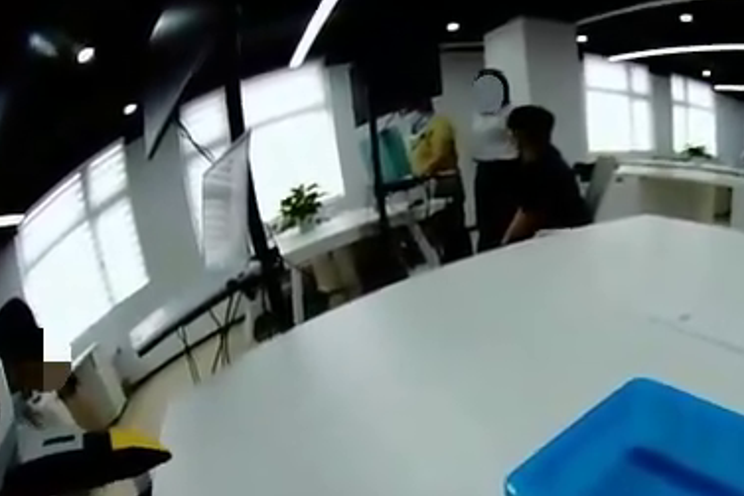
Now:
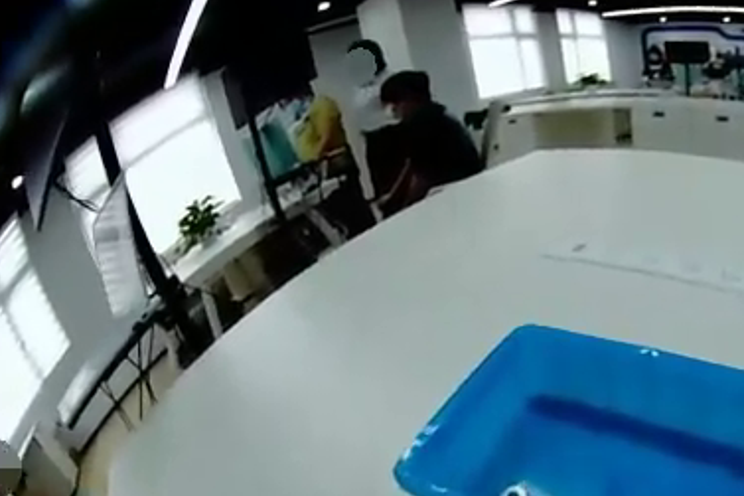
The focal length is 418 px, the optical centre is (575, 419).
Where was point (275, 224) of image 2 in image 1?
[377, 228]
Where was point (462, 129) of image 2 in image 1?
[573, 178]
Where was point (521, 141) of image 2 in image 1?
[626, 201]
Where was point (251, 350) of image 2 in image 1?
[343, 340]
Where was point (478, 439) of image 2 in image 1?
[579, 475]
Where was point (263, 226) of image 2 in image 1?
[364, 227]
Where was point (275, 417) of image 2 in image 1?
[361, 408]
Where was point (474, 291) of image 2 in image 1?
[580, 337]
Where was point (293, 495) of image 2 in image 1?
[369, 485]
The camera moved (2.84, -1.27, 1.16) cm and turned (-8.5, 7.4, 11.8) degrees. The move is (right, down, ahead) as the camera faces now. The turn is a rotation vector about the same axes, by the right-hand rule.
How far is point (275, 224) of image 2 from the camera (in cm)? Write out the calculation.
In image 1: (377, 228)
Lens distortion: too large to triangulate
Estimated depth ≈ 138.0 cm
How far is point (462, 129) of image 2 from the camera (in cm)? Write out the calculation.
In image 1: (573, 178)
Lens distortion: too large to triangulate
Estimated depth ≈ 145.5 cm
